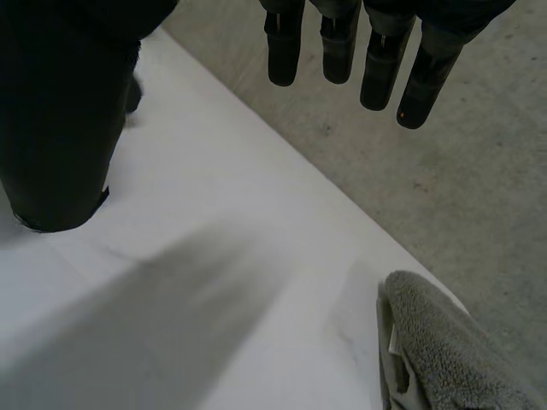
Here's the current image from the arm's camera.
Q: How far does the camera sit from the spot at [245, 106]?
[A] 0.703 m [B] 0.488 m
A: [A]
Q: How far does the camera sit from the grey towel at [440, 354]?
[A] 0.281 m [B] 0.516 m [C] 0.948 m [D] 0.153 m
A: [A]
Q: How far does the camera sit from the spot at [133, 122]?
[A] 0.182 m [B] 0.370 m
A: [B]
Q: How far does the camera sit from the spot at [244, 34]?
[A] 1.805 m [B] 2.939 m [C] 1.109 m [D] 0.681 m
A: [D]
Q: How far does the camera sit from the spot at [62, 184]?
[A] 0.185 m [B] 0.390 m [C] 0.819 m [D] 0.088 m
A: [A]
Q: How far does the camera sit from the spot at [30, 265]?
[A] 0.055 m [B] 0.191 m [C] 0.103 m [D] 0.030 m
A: [B]
